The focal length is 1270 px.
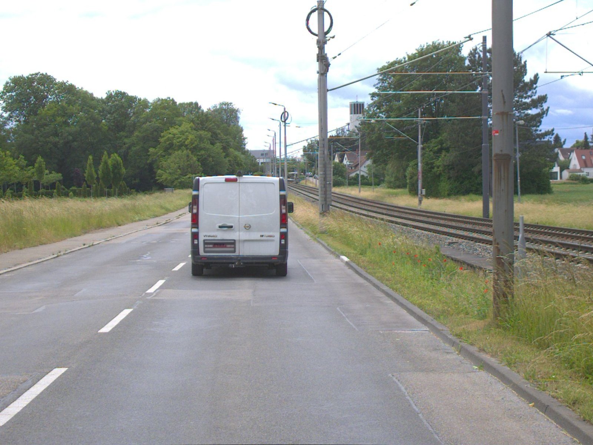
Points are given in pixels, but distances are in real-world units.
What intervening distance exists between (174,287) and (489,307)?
7897mm

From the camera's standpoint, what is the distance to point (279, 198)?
75.8 feet

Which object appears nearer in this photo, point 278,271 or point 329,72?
point 278,271

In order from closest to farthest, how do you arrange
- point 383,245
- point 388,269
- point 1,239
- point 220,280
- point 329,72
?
point 220,280
point 388,269
point 383,245
point 1,239
point 329,72

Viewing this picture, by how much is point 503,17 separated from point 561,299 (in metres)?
3.20

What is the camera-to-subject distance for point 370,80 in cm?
4690

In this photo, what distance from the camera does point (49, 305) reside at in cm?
1902

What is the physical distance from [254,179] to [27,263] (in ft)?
30.8

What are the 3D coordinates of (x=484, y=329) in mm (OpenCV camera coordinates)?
(1963, 1114, 13339)

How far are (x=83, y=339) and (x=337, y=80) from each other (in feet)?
110

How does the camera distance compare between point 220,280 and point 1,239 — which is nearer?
point 220,280

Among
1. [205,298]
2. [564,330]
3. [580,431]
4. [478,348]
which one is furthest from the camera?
[205,298]

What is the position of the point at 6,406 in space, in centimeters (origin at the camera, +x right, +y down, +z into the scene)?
(-215, 135, 937)

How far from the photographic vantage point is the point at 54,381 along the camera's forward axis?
10611 mm

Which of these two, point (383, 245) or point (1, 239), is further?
point (1, 239)

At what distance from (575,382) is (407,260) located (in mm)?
16439

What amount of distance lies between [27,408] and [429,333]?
6.23m

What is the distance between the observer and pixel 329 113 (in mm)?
46645

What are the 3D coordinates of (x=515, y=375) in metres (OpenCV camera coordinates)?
(1.79, 1.24, 10.43)

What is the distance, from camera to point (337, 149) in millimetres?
46719

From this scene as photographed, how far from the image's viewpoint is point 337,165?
4654 cm

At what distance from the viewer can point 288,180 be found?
2318 cm

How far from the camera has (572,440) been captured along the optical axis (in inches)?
319
